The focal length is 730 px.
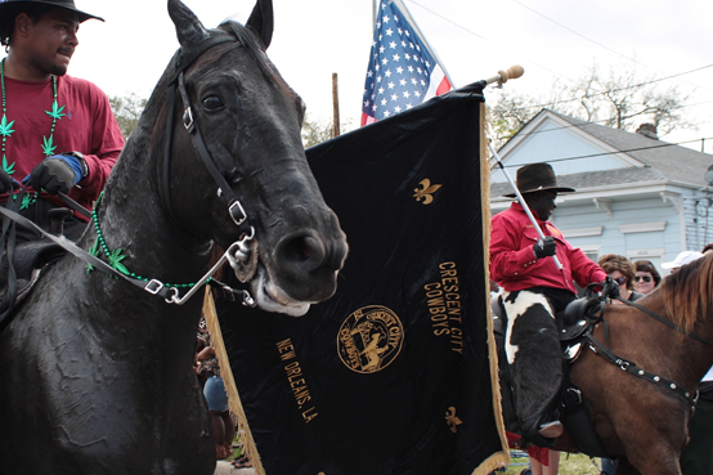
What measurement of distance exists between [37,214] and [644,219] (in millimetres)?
20720

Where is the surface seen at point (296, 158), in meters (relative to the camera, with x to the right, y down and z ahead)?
(-0.17, -0.22, 2.06)

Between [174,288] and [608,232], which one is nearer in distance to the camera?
[174,288]

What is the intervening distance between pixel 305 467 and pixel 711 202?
820 inches

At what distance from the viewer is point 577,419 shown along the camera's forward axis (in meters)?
5.49

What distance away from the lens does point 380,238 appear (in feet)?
13.1

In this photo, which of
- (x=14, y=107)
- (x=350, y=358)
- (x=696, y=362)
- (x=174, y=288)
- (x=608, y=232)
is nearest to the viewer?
(x=174, y=288)

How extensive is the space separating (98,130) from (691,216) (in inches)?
820

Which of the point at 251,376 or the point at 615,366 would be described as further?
the point at 615,366

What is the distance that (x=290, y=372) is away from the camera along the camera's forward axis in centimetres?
376

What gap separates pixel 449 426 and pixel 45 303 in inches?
94.0

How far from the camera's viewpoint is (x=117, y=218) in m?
2.54

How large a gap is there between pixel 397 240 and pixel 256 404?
3.78ft

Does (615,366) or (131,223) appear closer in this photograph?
(131,223)

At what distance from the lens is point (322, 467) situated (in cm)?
376

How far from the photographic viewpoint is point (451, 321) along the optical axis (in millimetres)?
4084

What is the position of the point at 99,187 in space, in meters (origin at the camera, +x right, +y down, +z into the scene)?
(-1.21, -0.24, 3.38)

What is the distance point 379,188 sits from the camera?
3.98m

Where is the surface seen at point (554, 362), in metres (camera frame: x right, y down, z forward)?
(1.47, 0.93, 5.60)

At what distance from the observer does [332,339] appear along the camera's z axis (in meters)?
3.83

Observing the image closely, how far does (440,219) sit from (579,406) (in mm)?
2258

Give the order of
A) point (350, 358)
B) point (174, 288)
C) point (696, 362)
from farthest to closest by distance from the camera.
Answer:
point (696, 362), point (350, 358), point (174, 288)

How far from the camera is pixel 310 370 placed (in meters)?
3.80
